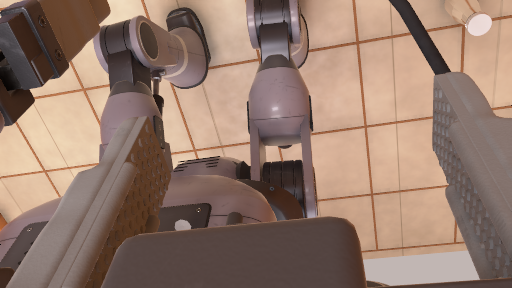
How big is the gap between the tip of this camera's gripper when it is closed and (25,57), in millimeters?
108

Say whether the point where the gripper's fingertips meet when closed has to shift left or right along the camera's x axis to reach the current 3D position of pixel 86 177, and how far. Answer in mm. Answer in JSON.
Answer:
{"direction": "left", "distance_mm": 61}

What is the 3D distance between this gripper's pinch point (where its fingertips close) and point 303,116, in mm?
660

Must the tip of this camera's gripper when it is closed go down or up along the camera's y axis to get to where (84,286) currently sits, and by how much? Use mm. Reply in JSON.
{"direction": "down", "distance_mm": 37}

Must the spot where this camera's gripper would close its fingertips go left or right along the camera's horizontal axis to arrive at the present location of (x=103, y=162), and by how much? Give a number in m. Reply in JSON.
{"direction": "left", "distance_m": 0.058}

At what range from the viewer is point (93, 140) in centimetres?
162.6

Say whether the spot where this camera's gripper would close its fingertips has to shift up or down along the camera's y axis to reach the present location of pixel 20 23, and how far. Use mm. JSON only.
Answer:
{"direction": "up", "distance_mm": 42}

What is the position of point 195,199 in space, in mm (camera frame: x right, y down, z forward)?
(-66, 60, 491)

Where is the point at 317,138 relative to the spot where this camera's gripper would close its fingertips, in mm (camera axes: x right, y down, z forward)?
(200, -14, 1396)

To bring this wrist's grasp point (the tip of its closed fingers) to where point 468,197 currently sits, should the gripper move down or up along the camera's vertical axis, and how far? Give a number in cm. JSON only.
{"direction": "down", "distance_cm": 1.9}

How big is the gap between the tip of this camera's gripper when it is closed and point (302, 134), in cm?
64.9

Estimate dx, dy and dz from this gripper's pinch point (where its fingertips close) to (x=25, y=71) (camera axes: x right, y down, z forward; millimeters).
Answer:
(-104, -24, 23)

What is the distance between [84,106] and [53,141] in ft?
0.696

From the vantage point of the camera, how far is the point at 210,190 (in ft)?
1.647

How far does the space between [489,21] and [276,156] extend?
0.788 meters

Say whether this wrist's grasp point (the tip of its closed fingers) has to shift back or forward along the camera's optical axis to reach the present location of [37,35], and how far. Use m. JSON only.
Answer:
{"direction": "forward", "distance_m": 0.026}

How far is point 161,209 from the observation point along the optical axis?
1.592 ft

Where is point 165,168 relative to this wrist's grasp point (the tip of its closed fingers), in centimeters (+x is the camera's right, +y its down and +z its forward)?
(-4.5, 1.4, 0.8)

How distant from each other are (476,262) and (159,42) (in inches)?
38.45

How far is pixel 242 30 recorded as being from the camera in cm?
135.5
